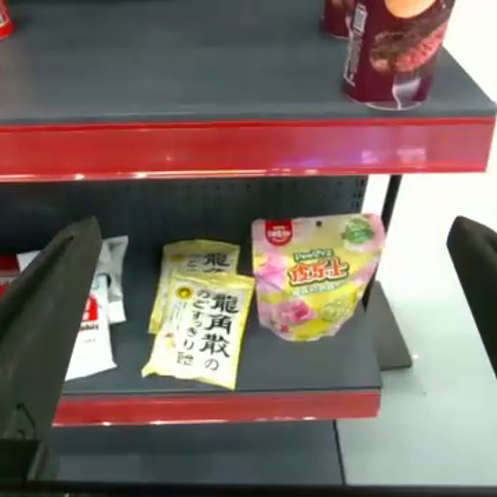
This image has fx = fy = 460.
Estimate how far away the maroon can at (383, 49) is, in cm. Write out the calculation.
True size ≈ 5.7 cm
Endpoints: (349, 44), (435, 57)
Size in pixels = √((435 - 349)² + (57 - 44)²) = 87 px
Depth = focal length · true size / size in pixels = 460 · 5.7 / 87 = 30.1 cm
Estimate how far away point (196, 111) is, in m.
0.327
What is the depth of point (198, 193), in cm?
76.4
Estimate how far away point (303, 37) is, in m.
0.438
